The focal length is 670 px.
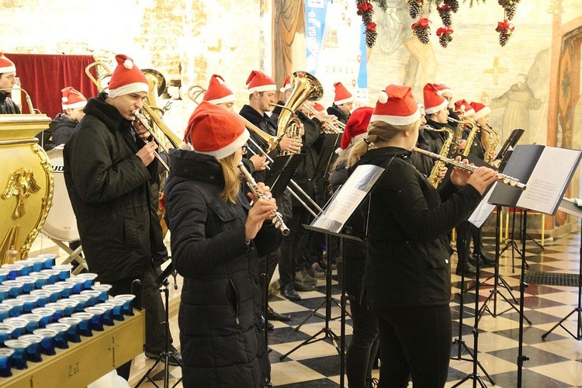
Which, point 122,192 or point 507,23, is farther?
point 507,23

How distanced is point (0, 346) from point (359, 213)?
151 cm

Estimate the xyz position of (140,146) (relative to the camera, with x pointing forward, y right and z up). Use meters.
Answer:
(3.95, -0.89, 0.28)

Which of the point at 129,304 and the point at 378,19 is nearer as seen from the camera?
the point at 129,304

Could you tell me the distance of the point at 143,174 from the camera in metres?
3.68

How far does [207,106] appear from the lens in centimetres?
287

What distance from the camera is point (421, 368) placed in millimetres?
2830

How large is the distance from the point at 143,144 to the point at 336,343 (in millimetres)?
2308

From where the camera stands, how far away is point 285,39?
9.66m

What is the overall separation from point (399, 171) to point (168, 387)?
1.90 meters

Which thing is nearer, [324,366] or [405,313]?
[405,313]

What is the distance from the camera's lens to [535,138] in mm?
11555

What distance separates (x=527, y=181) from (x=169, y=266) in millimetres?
2133

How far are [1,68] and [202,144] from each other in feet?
15.4

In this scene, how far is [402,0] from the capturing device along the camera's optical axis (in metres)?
11.8

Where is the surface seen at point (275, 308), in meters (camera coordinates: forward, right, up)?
(6.34, -0.14, -1.09)

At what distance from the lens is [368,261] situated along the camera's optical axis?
3.07 metres

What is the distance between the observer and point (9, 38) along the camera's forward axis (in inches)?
424

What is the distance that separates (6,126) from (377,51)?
9269 mm

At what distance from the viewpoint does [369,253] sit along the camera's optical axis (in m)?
3.05

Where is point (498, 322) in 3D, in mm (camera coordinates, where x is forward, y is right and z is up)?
(6039, 1878, -1162)

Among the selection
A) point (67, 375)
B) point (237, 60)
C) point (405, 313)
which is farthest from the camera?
point (237, 60)

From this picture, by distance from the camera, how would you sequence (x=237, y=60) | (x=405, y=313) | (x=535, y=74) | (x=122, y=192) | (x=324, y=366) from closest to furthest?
(x=405, y=313) < (x=122, y=192) < (x=324, y=366) < (x=237, y=60) < (x=535, y=74)
